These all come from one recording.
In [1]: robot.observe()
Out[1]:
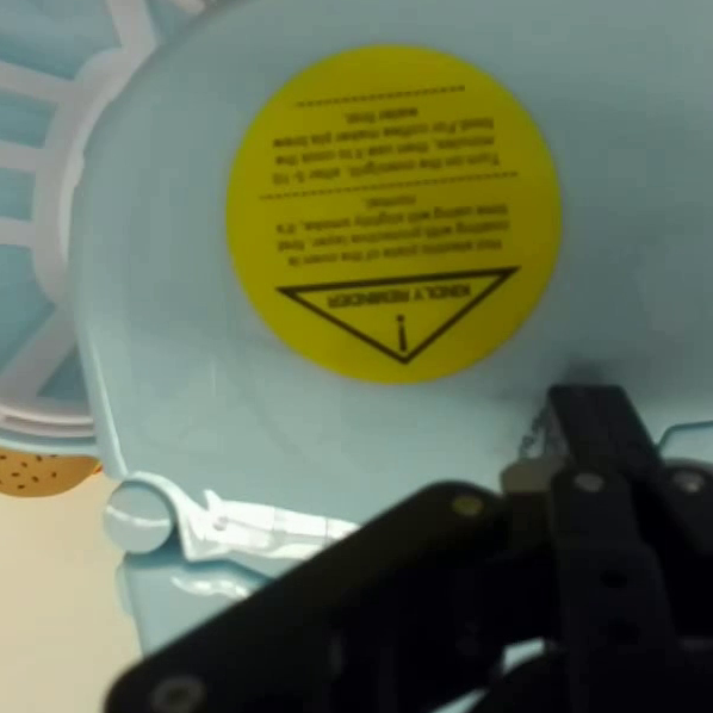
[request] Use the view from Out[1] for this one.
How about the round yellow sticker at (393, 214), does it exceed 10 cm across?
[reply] no
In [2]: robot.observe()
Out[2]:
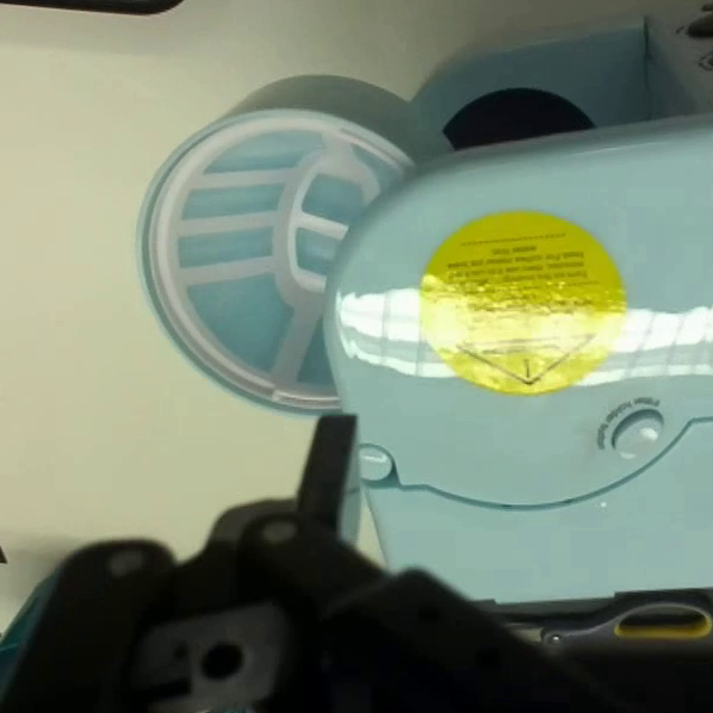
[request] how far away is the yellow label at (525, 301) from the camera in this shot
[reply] 27.7 cm
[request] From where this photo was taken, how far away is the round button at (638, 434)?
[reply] 29.2 cm
